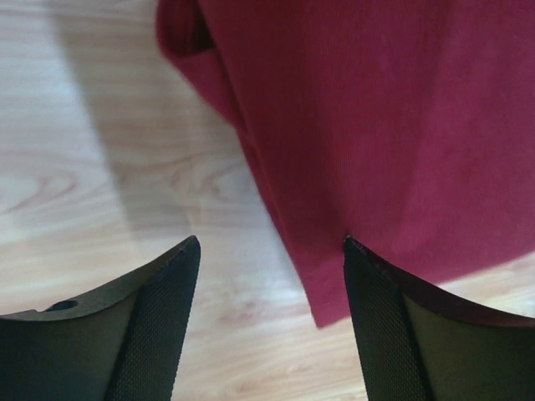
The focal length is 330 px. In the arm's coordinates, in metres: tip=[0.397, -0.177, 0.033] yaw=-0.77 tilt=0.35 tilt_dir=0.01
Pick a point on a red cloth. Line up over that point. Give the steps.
Red cloth: at (381, 114)
Spot straight below the gripper: (261, 222)
Error right in the picture ≈ 0.045 m
Error up in the picture ≈ 0.059 m
Picture right, in the arm's axes = (cos(yaw), sin(yaw)) = (cos(-0.77), sin(-0.77)) = (0.718, -0.696)
Picture up, in the arm's axes = (-sin(yaw), cos(yaw)) = (0.696, 0.718)
Move = error right * picture right + error up * picture up = 0.045 * (0.718, -0.696) + 0.059 * (0.696, 0.718) = (0.073, 0.011) m
Goal = tip + move = (0.397, -0.177) + (0.073, 0.011) = (0.470, -0.166) m
Distance to move = sqrt(0.073^2 + 0.011^2) = 0.074 m
Already lined up (within 0.02 m)? 0.074 >= 0.02, so no
